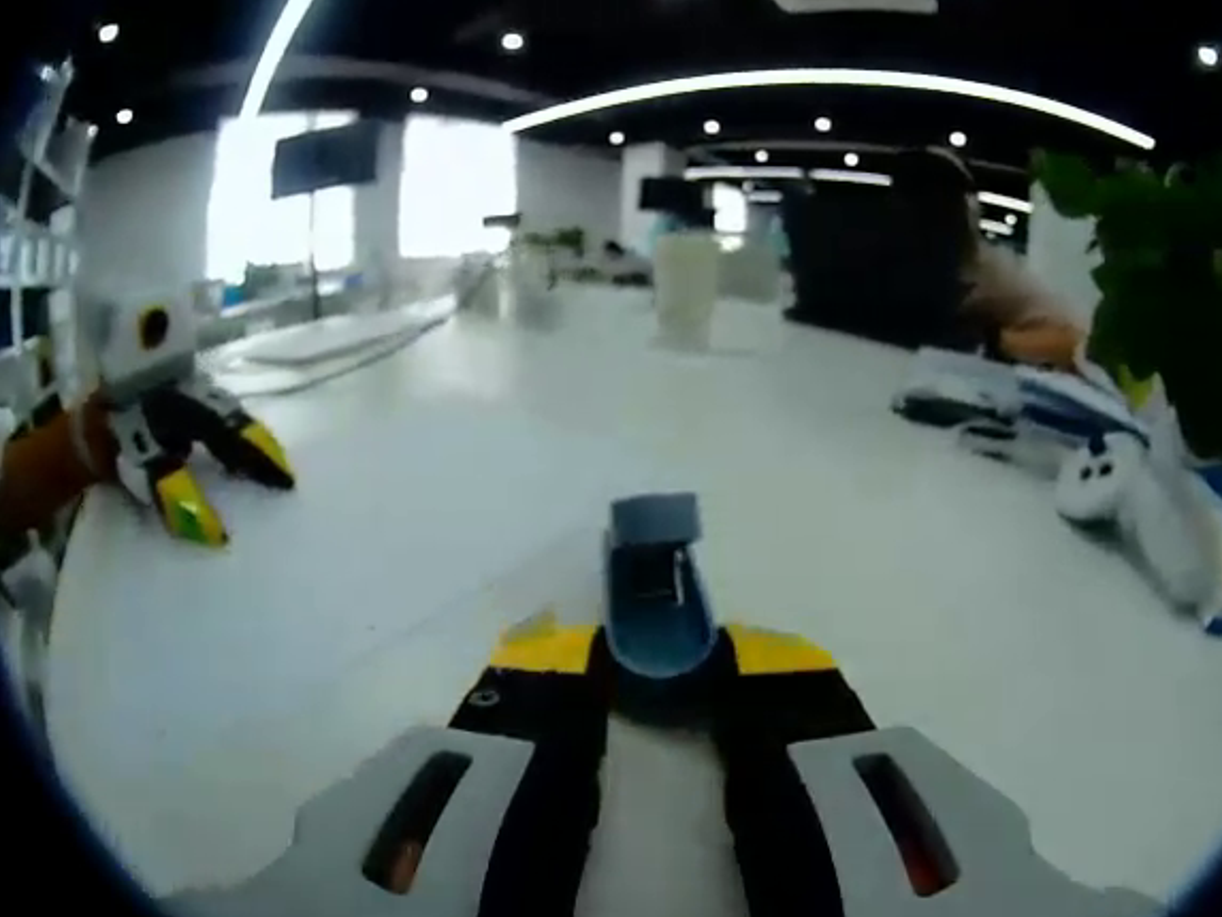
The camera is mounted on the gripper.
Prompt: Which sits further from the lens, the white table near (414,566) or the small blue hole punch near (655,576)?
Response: The white table

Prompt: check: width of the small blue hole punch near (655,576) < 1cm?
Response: No

